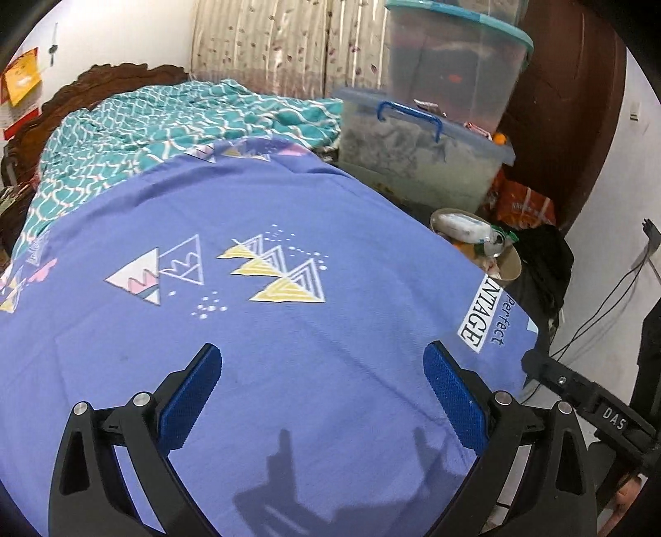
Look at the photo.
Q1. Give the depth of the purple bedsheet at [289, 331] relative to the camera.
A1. Around 0.237 m.

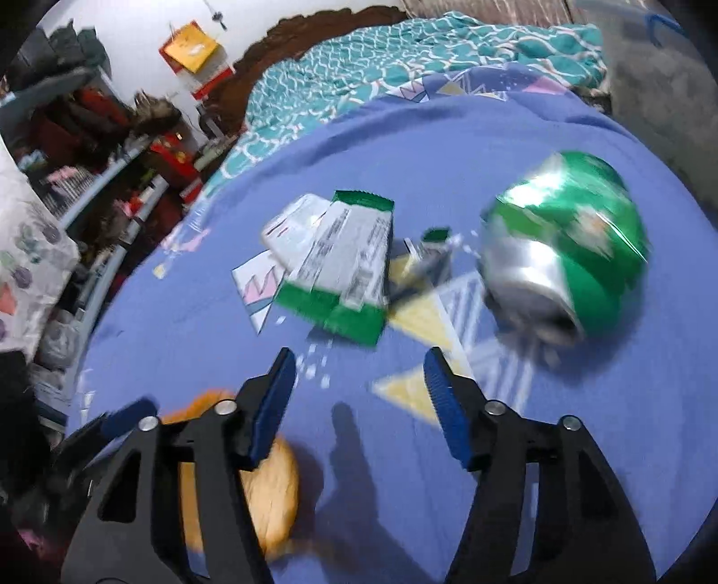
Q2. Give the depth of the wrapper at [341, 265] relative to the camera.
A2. Around 0.167 m.

